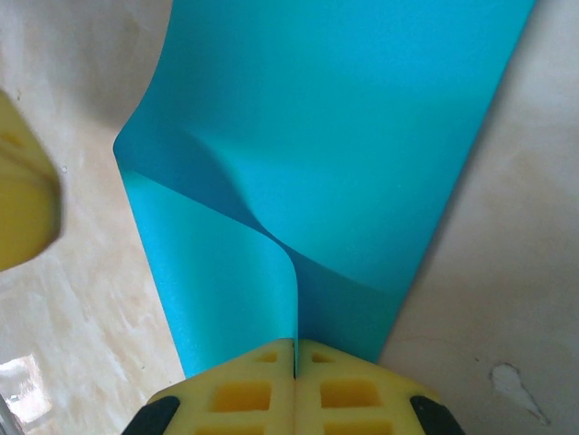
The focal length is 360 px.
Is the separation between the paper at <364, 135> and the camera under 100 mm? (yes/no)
Yes.
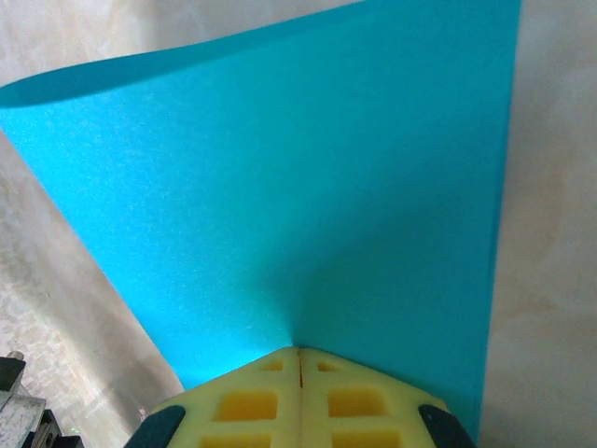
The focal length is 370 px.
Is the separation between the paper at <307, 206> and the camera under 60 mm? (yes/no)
No.
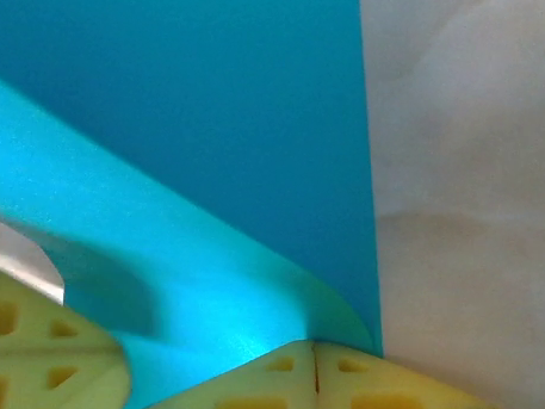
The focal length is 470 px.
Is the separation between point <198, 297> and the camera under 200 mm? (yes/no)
Yes.
